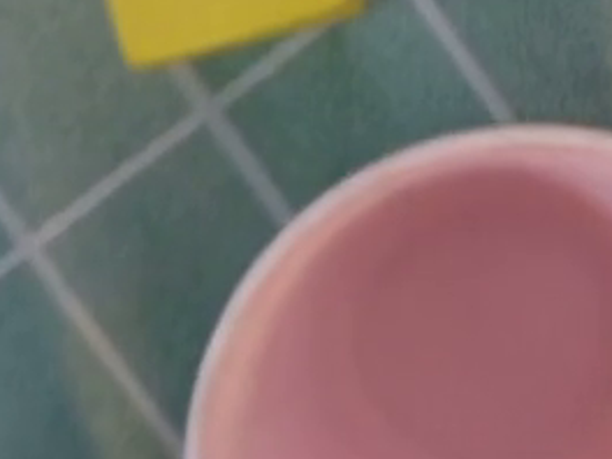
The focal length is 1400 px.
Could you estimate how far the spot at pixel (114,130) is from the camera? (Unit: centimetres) 24.5
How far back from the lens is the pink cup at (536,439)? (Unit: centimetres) 23.8
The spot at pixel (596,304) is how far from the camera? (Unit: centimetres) 23.7
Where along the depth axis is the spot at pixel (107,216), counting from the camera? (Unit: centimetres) 24.7
